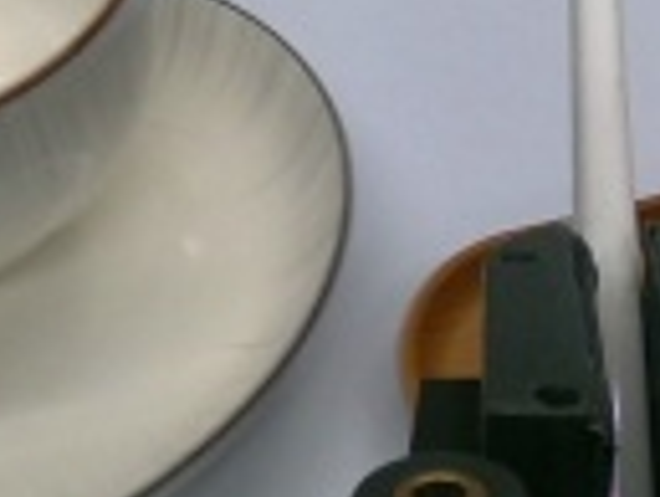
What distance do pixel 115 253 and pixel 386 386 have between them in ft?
0.230

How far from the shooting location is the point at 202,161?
278 mm

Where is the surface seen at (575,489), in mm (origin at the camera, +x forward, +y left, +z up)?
(74, -17, -16)

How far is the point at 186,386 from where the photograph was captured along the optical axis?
236mm

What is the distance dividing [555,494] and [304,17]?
0.878 feet

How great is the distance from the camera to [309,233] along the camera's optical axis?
245 millimetres

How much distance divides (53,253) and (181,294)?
31 millimetres

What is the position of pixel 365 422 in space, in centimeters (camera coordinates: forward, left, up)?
(23.5, -0.8, -3.7)

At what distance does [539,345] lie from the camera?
82 mm

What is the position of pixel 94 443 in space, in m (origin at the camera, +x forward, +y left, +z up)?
(0.232, 0.046, -0.039)

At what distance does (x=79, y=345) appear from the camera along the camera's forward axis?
0.816ft

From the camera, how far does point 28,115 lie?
206mm

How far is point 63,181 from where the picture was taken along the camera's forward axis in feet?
0.733

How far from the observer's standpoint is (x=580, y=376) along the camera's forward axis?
78 millimetres

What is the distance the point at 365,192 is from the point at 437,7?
0.077 meters

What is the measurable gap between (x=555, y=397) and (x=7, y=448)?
178mm

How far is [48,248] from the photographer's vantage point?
0.864 feet
